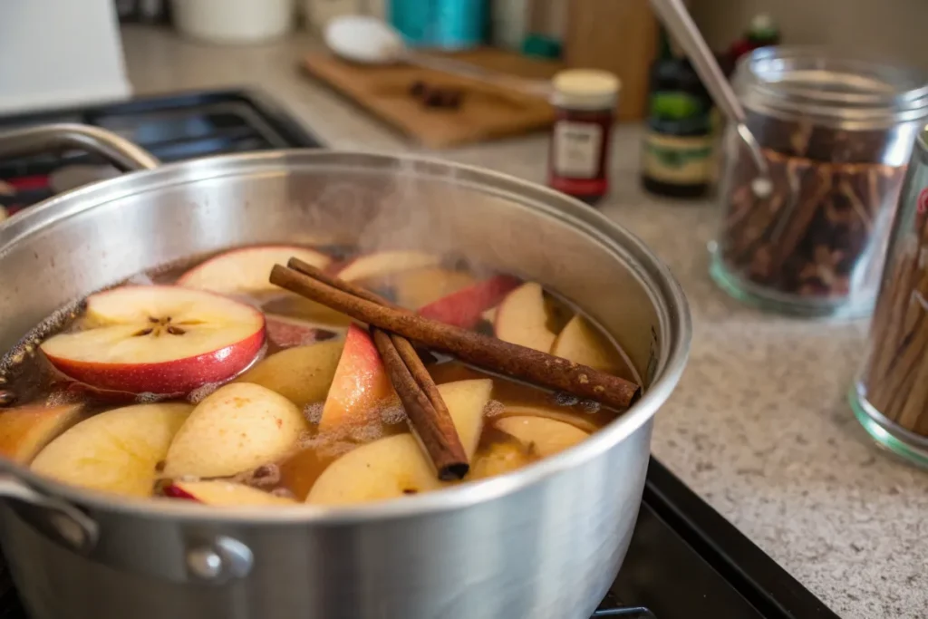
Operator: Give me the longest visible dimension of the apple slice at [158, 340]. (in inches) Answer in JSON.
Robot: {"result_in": 3.4}
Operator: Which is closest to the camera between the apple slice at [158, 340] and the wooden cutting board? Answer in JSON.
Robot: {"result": "apple slice"}
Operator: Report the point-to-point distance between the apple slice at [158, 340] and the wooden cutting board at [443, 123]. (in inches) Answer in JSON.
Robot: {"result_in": 13.0}
